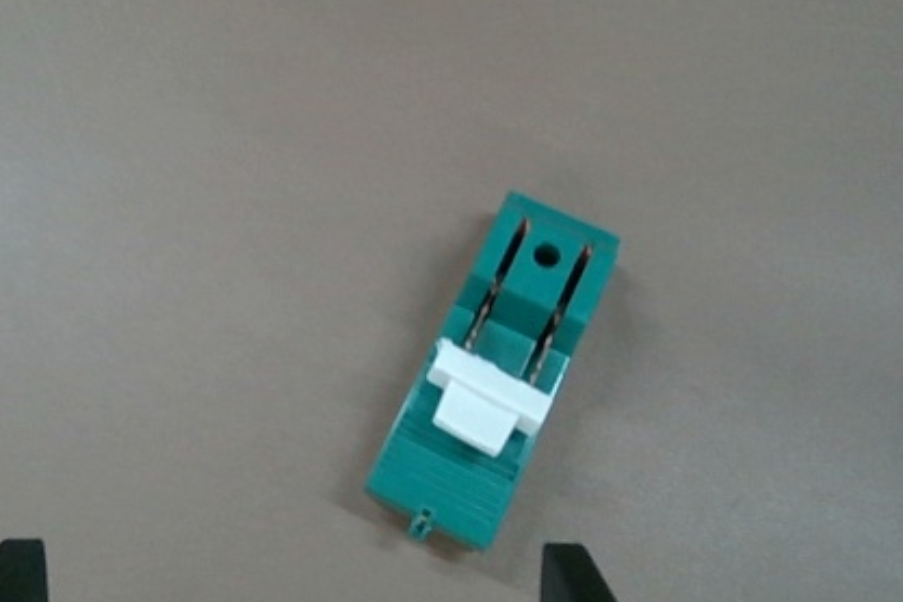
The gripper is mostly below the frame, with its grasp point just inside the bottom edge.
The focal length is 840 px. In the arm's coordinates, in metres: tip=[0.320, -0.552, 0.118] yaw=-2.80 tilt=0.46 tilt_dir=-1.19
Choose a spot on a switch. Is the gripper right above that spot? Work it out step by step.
Switch: at (494, 395)
Spot straight below the gripper: (327, 595)
Error right in the image ≈ 0.054 m
Error up in the image ≈ 0.056 m
Image right, in the arm's axes = (cos(yaw), sin(yaw)) = (cos(-2.80), sin(-2.80)) = (-0.942, -0.335)
Image up, in the arm's axes = (-sin(yaw), cos(yaw)) = (0.335, -0.942)
Move = error right · image right + error up · image up = 0.054 · (-0.942, -0.335) + 0.056 · (0.335, -0.942) = (-0.032, -0.071) m
Goal = tip + move = (0.320, -0.552) + (-0.032, -0.071) = (0.288, -0.623) m
Length of the move = √((-0.032)² + (-0.071)²) = 0.078 m
Lined up (within 0.02 m)? 0.078 ≥ 0.02, so no
